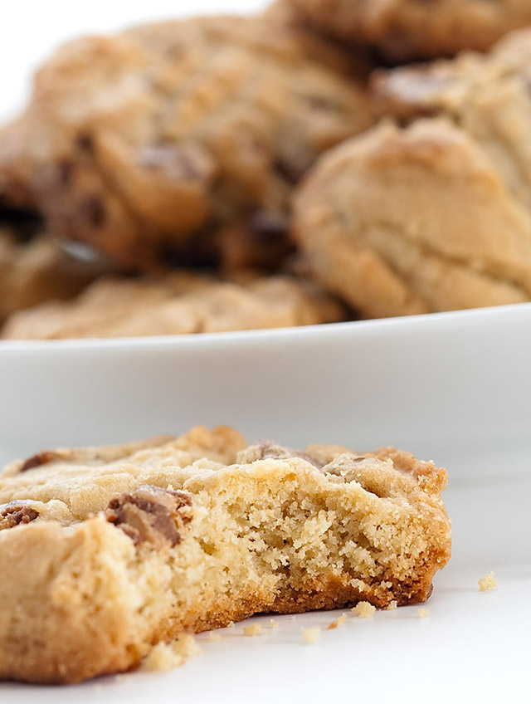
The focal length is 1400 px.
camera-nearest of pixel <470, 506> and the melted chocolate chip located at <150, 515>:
melted chocolate chip located at <150, 515>
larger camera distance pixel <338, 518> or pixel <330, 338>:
pixel <330, 338>
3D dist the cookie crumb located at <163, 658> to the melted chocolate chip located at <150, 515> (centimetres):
2
